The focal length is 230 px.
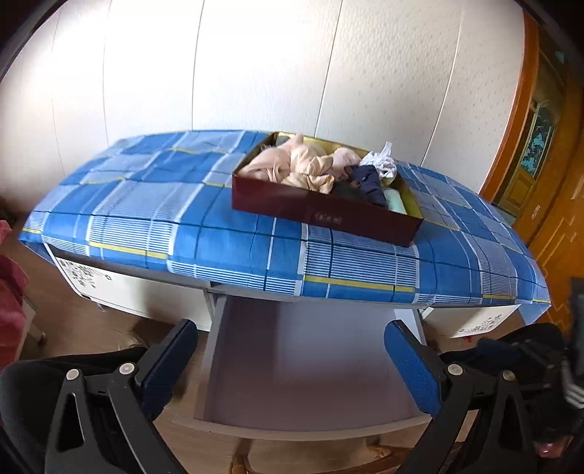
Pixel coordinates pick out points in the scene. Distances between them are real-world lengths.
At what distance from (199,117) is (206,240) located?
55.1 cm

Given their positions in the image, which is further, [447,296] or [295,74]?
[295,74]

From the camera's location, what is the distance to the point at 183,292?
40.5 cm

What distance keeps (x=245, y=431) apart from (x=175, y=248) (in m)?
0.274

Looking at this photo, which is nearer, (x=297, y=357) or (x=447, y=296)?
(x=447, y=296)

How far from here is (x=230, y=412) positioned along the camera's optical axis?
31.6 centimetres

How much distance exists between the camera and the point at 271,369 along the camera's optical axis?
396 millimetres

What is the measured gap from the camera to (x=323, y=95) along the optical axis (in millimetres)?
540

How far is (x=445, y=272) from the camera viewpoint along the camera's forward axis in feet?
0.982

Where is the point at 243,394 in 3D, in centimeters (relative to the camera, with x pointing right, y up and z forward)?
(-8.5, -26.2, 34.8)

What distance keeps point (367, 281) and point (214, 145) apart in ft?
1.581

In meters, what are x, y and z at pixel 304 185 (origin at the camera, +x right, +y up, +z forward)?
(0.021, 0.098, 0.315)

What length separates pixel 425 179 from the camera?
1.862 ft

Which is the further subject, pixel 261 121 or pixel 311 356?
pixel 261 121

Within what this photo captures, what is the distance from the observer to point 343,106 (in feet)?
1.829

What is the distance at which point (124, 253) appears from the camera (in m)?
0.274

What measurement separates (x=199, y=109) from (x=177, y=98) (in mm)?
91
